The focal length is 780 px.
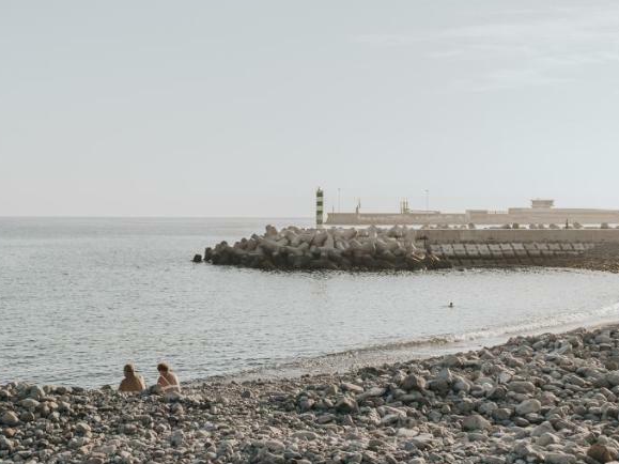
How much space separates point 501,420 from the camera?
35.7ft

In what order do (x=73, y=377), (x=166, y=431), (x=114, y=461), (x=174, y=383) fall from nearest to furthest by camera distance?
(x=114, y=461) < (x=166, y=431) < (x=174, y=383) < (x=73, y=377)

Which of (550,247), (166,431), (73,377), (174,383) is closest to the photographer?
(166,431)

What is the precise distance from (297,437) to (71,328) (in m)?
19.1

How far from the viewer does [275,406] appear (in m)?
12.3

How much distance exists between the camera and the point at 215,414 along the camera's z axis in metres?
11.6

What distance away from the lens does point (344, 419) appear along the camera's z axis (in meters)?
11.1

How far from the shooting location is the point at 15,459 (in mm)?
9079

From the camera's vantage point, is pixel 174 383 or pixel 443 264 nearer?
pixel 174 383

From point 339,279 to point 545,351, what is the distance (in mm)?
33980

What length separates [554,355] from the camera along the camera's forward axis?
1472cm

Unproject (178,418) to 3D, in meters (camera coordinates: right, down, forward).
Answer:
(-1.93, 2.72, 11.23)

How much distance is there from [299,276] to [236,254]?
12774mm

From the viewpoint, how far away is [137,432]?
34.2 feet

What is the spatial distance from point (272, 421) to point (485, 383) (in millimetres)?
3311

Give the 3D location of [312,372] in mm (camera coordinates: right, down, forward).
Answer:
(21, 3468, 19437)

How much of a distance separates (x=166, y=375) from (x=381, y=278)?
3730 centimetres

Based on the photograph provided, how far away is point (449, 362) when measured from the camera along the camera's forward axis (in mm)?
14760

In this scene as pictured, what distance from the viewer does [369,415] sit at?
11090 millimetres

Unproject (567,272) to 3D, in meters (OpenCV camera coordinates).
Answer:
(17.58, 2.81, 57.19)

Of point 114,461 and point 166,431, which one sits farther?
point 166,431

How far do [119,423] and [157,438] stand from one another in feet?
3.43

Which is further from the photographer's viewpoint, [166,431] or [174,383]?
[174,383]
